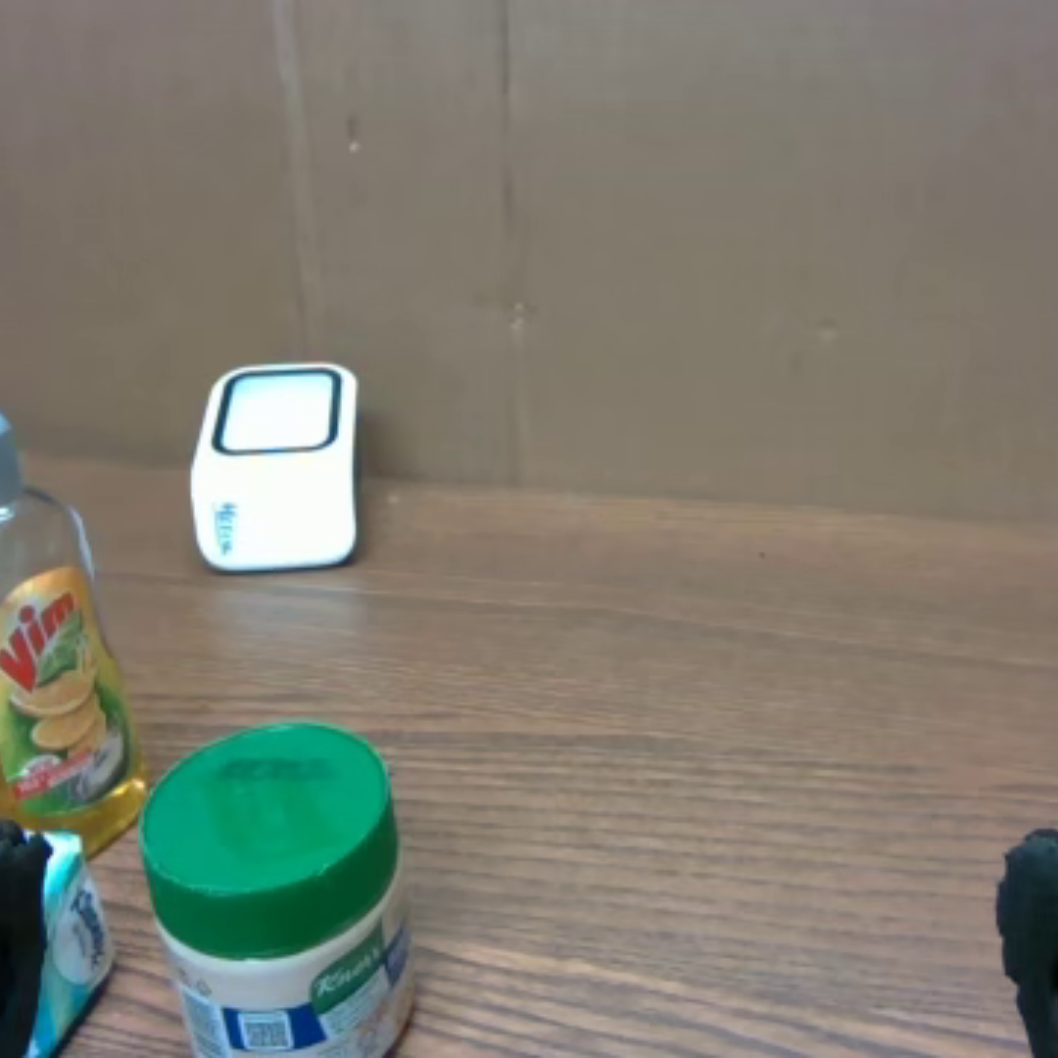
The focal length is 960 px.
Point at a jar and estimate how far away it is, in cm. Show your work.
Position in the image: (271, 824)
Edges: (153, 907), (402, 883)
Span in the image = √((402 - 153)² + (907 - 883)²) = 250 px
Physical span ≈ 6.2 cm
Depth = focal length · physical span / span in the image = 960 · 6.2 / 250 = 23.8 cm
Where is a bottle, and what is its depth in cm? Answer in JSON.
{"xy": [16, 671], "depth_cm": 30.9}
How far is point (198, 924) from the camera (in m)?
0.23
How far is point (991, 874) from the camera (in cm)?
33.3
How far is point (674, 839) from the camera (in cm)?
35.2
